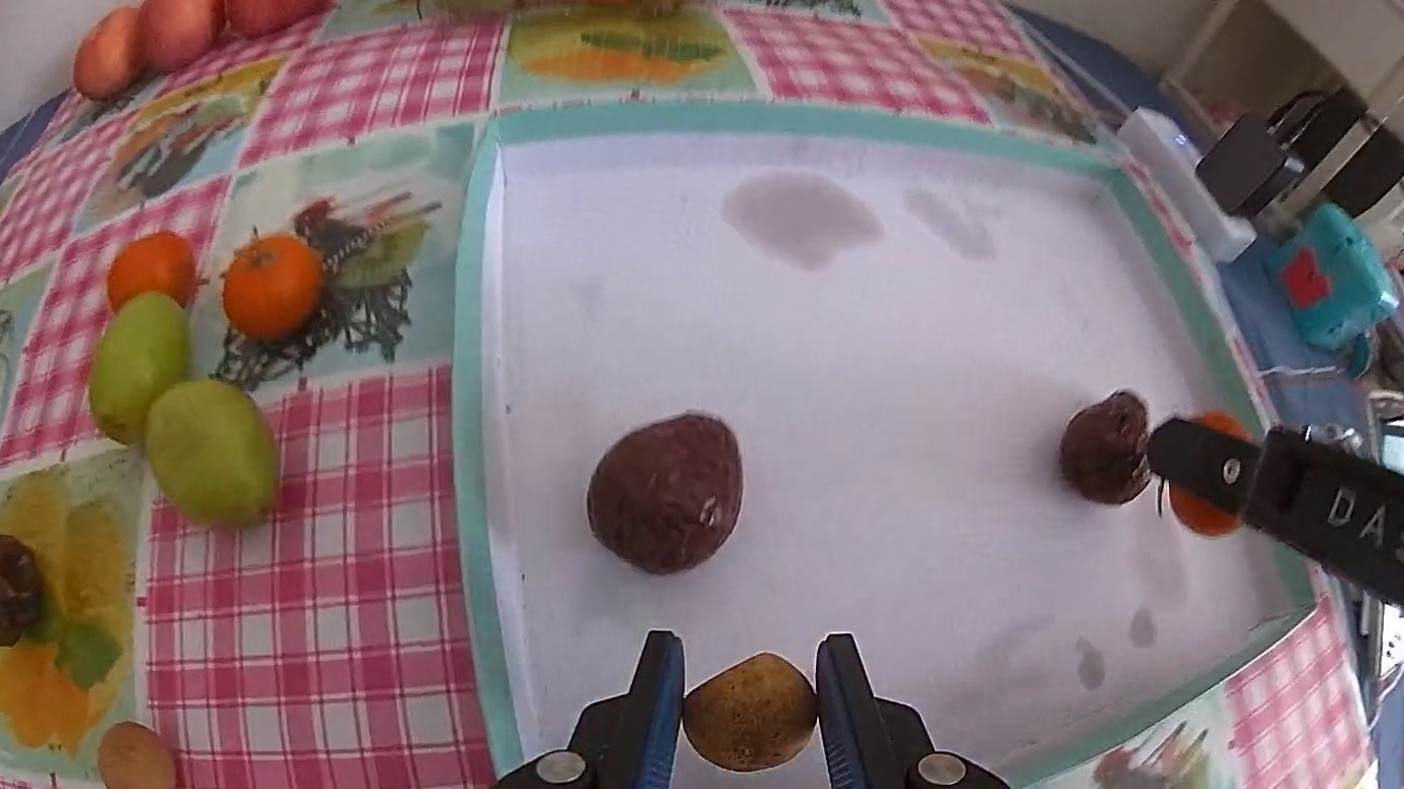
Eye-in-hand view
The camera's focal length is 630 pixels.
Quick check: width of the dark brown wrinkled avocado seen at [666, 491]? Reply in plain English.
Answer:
Approximately 3.8 centimeters.
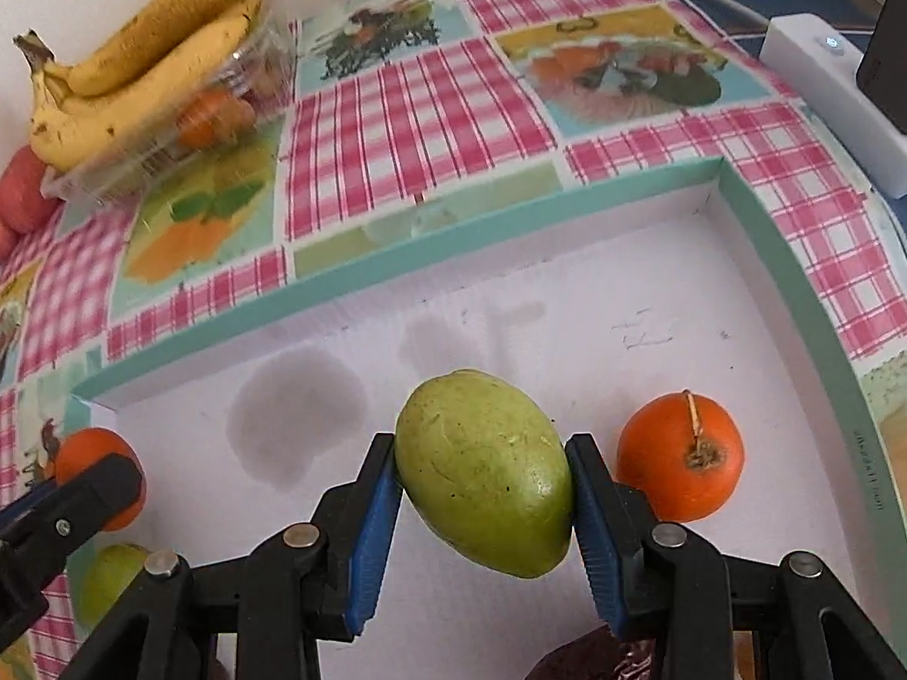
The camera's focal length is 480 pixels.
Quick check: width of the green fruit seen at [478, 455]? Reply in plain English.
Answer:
Approximately 3.5 centimeters.
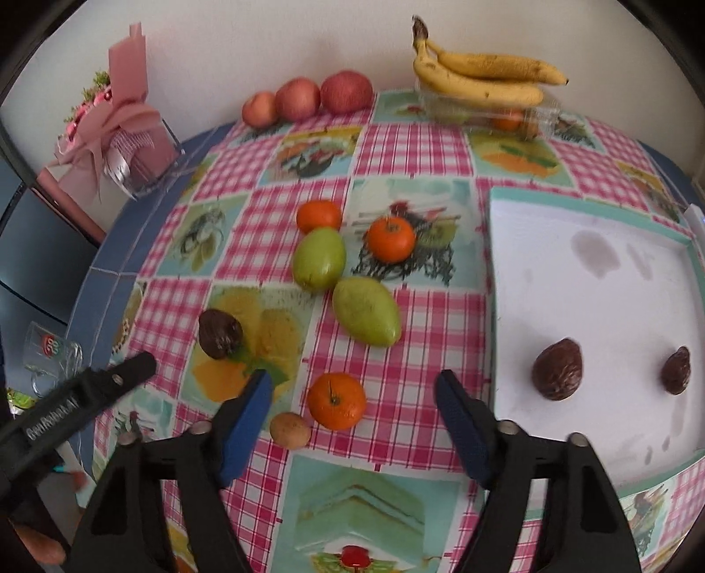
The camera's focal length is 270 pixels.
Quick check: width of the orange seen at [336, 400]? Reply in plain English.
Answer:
Approximately 3.5 centimeters.
